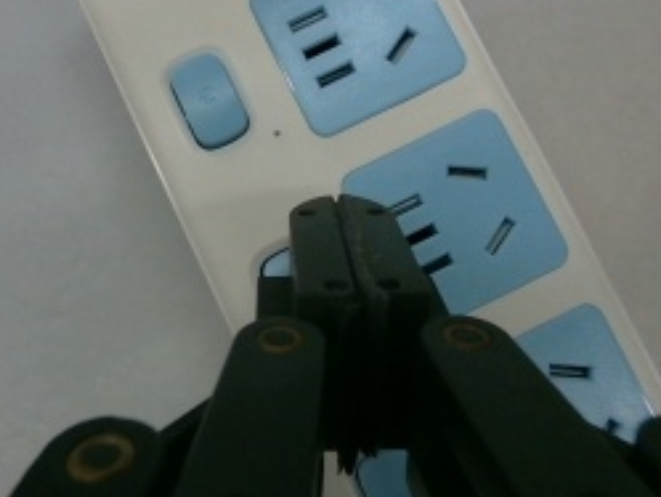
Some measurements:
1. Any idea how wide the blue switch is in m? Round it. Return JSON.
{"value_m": 0.01}
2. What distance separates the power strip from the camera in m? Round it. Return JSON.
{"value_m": 0.12}
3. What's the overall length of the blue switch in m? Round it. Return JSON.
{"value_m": 0.02}
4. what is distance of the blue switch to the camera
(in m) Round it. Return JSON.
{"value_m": 0.11}
